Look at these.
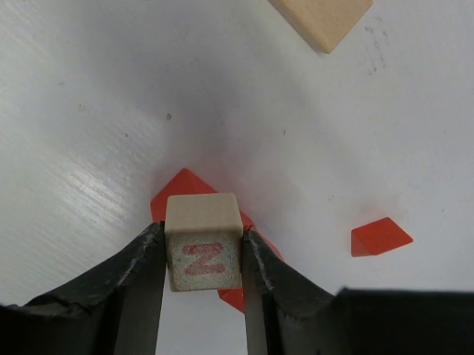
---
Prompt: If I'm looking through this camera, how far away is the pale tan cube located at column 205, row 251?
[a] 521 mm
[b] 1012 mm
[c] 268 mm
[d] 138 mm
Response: d

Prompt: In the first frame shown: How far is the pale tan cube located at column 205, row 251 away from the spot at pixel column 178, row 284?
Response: 18 mm

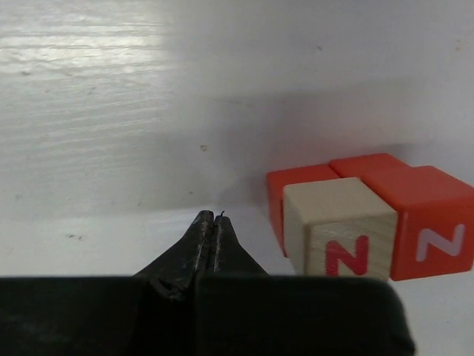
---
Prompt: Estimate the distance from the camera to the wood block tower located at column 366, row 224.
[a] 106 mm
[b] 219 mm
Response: a

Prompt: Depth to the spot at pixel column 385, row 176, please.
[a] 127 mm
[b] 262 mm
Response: a

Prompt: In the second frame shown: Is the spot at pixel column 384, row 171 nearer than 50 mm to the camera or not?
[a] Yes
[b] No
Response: b

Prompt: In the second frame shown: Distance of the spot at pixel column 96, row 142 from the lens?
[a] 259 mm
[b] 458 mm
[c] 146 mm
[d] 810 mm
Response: c

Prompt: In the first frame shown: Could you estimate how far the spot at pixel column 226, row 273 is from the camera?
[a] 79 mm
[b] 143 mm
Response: b

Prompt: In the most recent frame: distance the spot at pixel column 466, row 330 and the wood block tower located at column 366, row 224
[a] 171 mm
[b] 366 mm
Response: a

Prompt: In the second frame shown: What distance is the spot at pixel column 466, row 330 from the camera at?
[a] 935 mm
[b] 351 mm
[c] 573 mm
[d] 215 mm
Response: d

